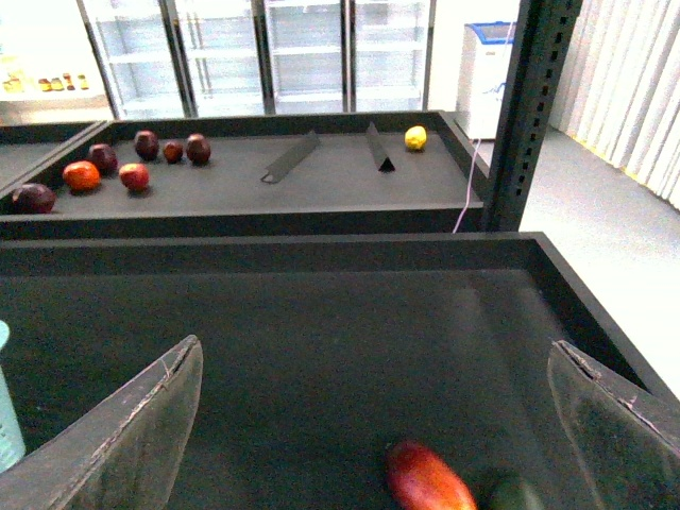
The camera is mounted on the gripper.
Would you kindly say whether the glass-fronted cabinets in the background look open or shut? They look shut.
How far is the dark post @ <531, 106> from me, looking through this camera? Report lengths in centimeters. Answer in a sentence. In camera coordinates, the dark post @ <531, 106> has a depth of 67.8 cm.
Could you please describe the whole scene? A wide black surface with raised edges fills the foreground, with a red object and a dark green object near the bottom and part of a pale teal rounded object at the left edge. Behind it is another dark surface holding several red, orange and dark purple round items, two dark grey angled pieces and a yellow item, with a tall dark post full of holes to the right. Glass-fronted cabinets with shelves and a white unit with a blue top stand in the bright background.
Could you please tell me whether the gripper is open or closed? It is open.
